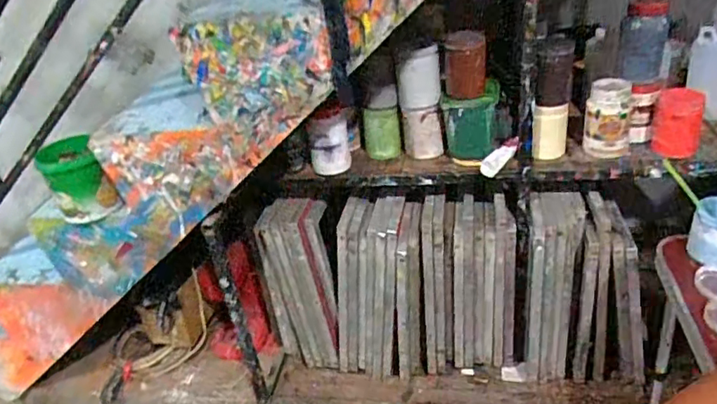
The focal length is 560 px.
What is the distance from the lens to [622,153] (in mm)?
1275

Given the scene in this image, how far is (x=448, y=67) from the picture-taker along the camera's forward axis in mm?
1335

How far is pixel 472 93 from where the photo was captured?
1498 mm

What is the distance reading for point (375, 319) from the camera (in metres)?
1.572

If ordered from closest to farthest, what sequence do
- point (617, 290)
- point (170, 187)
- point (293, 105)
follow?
1. point (293, 105)
2. point (170, 187)
3. point (617, 290)

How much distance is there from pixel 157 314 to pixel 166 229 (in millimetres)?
530

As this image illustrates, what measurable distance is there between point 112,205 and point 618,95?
1183 mm

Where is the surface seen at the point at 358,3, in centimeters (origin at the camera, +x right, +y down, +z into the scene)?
(-0.1, -35.1, 99.0)

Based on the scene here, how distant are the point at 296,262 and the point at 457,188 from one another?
469 mm

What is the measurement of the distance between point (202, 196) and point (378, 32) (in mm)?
551

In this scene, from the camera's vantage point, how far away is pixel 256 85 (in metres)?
1.099

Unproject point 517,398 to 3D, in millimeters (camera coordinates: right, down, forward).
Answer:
(432, 533, 1524)

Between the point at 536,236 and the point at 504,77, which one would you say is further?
the point at 504,77

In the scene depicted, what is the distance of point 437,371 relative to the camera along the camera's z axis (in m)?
1.631

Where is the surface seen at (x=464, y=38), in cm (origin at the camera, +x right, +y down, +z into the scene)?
(22.7, -35.1, 120.1)

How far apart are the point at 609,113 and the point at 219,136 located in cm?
84.7

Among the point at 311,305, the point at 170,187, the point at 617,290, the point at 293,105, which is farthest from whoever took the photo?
the point at 311,305

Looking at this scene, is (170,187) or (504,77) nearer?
(170,187)

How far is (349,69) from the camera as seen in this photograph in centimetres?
108.2

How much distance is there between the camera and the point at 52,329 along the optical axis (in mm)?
1594

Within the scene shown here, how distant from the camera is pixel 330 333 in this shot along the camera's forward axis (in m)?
1.618

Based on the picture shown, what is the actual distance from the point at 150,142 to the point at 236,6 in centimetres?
35.0
